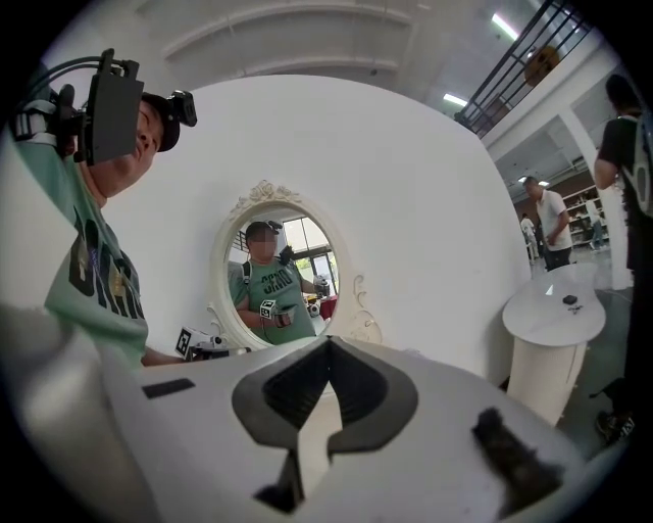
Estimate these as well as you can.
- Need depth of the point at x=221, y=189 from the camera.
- 577 mm
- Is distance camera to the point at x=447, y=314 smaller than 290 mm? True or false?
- false
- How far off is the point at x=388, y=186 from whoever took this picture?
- 624 mm
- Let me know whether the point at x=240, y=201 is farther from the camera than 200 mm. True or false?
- true
